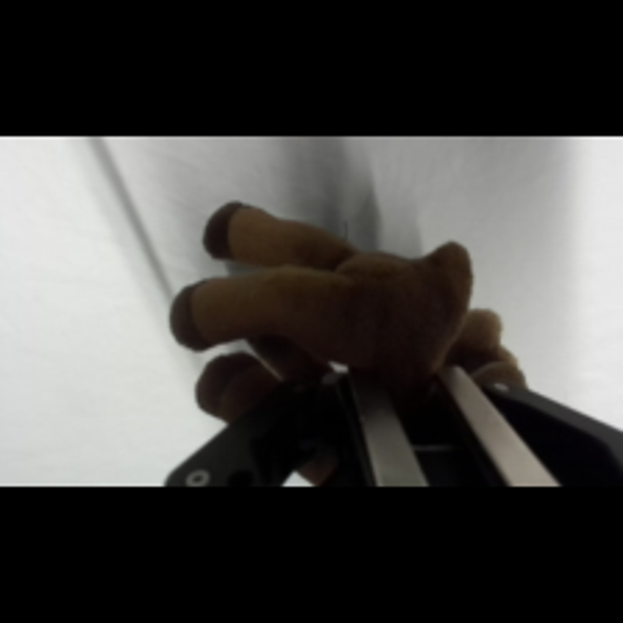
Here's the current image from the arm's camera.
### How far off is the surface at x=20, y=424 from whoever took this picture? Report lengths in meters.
around 0.263 m

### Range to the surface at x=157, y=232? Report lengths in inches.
around 8.4 in

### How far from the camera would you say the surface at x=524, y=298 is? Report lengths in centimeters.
around 23.6 cm

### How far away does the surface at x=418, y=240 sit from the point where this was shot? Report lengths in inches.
around 8.6 in

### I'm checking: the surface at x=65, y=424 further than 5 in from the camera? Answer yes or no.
yes

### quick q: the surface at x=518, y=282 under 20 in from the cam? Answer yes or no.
yes

